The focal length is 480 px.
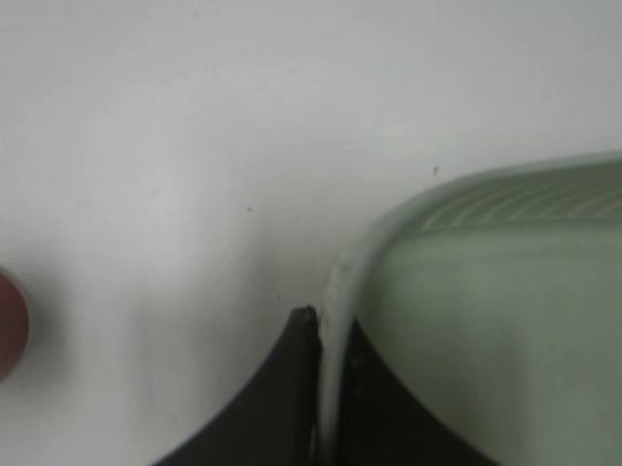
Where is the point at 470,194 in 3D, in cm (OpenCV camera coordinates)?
(7.1, -1.0, 21.4)

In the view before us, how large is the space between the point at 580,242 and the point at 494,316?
0.052 meters

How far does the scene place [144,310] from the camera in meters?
0.204

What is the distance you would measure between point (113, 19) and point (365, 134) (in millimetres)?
117

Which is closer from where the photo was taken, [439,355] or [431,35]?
[439,355]

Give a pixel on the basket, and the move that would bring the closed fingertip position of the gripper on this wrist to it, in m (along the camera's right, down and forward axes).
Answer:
(505, 292), offset (0.081, 0.001, 0.085)

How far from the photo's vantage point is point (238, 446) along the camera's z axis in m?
0.065

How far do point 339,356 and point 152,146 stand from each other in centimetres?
14.4

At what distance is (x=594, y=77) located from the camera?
23.9 centimetres

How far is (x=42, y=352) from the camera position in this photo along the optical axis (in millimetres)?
198

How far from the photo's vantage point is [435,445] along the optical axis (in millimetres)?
66

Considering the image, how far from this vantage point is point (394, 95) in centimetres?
22.1

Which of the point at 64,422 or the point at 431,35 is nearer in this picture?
the point at 64,422

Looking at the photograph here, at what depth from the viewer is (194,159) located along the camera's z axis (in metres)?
0.207

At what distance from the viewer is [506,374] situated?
204 millimetres

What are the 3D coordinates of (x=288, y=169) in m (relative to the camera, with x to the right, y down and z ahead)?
(-0.010, -0.021, 0.214)

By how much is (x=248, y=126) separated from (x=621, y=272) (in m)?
0.177
